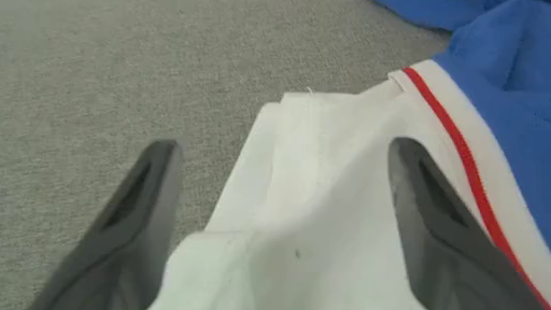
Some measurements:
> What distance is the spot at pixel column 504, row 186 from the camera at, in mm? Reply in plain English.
About 175 millimeters from the camera.
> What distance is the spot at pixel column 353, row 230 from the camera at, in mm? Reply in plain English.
About 175 millimeters from the camera.
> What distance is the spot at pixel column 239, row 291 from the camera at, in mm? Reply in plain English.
About 162 millimeters from the camera.
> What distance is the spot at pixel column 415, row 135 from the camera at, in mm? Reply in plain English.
About 191 millimeters from the camera.
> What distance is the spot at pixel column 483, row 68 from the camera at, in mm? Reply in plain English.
About 208 millimeters from the camera.
